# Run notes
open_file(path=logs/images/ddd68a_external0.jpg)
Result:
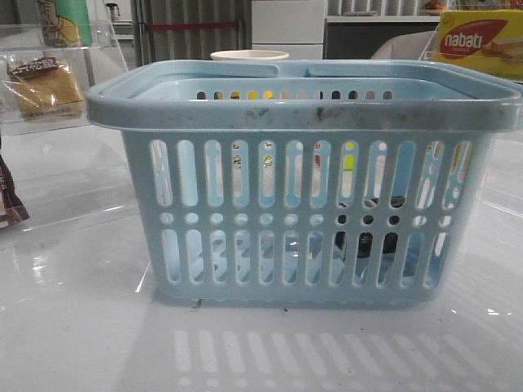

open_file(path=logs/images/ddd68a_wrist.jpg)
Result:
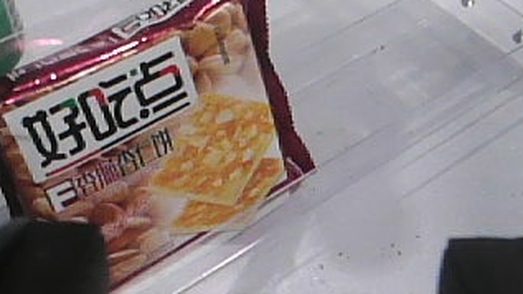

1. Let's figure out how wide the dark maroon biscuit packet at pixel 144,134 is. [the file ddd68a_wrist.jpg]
approximately 13.6cm
